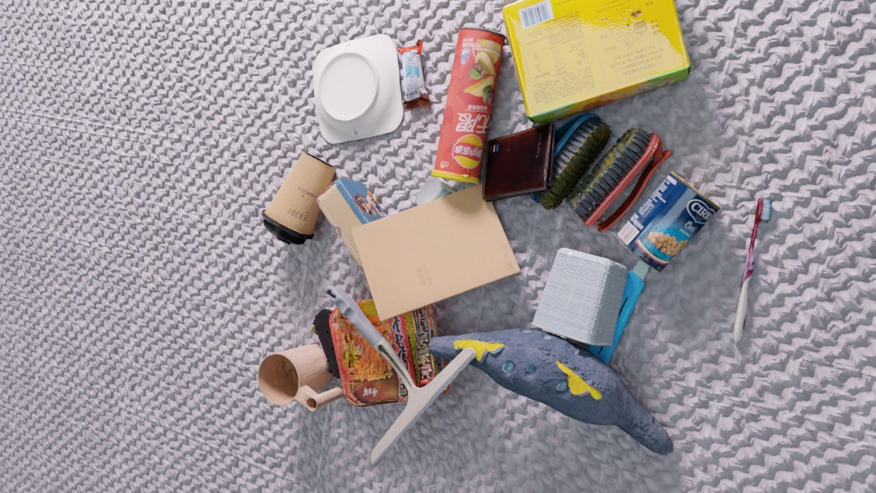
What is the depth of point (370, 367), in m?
0.936
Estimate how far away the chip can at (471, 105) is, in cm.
91.3
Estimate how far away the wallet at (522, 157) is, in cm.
87.9
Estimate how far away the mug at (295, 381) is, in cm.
103.2
